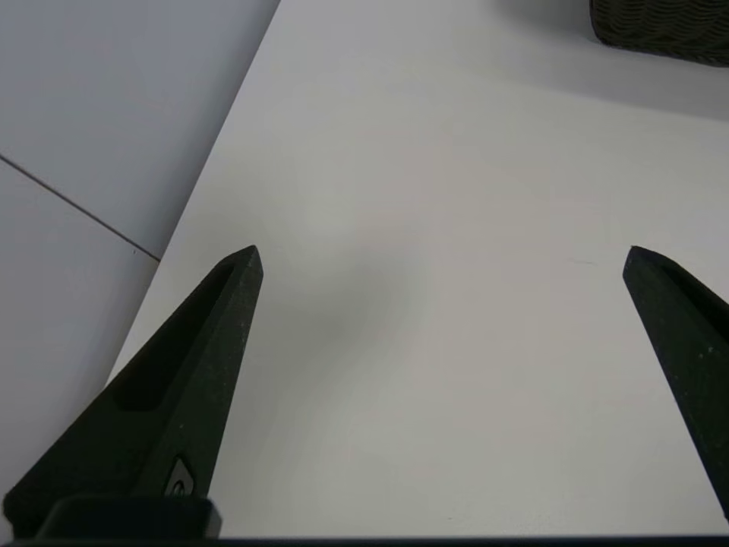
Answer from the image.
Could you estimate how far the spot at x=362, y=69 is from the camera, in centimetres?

About 37.9 cm from the camera.

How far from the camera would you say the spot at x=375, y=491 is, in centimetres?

Maybe 27.5 cm.

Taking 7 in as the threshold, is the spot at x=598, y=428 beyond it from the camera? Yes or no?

yes

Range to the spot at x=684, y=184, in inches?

I'd estimate 12.3 in.

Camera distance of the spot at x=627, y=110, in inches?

It's roughly 13.2 in from the lens.

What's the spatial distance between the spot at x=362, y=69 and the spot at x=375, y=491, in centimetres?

I get 29.9 cm.

